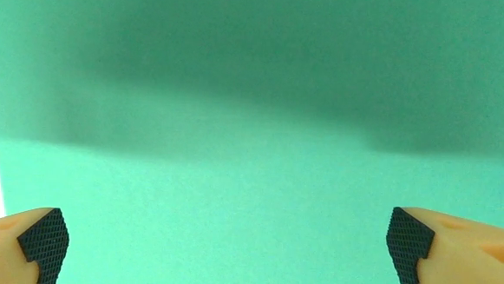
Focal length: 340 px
### How far should I advance the hand so its fingertips are level with the flat bright green paper square at pixel (236, 13) in cm?
approximately 3.5 cm

### I'm trying to aim at the flat bright green paper square at pixel (236, 13) — tell me the sideways and up/down shift. Give it in cm.
right by 0.2 cm / up by 5.0 cm

